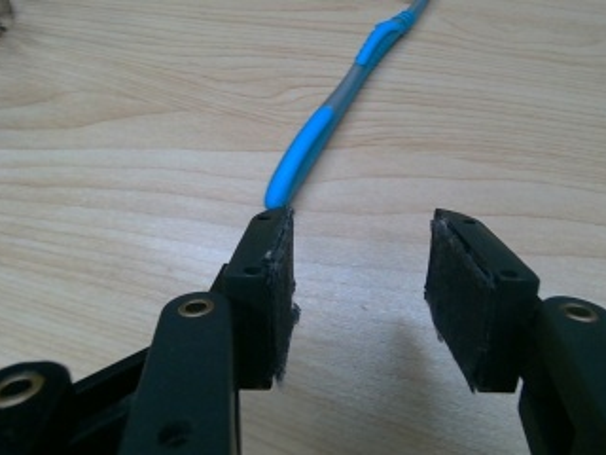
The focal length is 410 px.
Prompt: What distance separates point 137,171 from the camera? Give it in mm. Roughly is fine. Don't use digits.
Response: One hundred sixty-two millimetres

Prompt: What distance separates point 8,342 from the camera? Give it in mm. Roughly is fine. Don't use digits.
Response: One hundred twenty-seven millimetres

Prompt: What distance separates point 400,232 from the camera? Give it in mm. Roughly is fine. Don't use digits.
Response: One hundred thirty-nine millimetres

Prompt: What distance separates point 396,232 from the camera? Give it in mm. Roughly is fine. Don't use digits.
Response: One hundred thirty-nine millimetres

